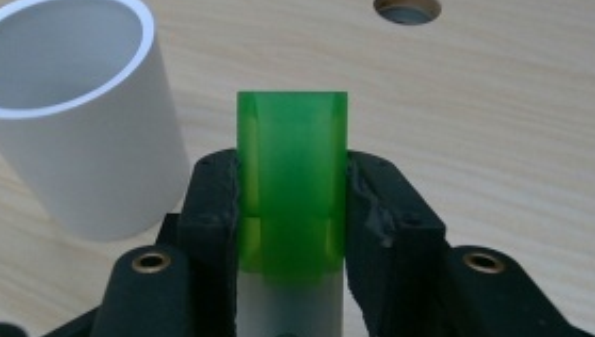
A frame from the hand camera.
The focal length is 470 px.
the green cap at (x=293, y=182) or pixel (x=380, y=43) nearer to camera green cap at (x=293, y=182)
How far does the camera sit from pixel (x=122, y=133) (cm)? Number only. 18.4
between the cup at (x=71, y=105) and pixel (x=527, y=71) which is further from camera pixel (x=527, y=71)
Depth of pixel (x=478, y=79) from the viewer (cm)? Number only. 31.1
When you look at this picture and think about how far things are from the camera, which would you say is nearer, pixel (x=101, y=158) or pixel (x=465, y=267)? pixel (x=465, y=267)
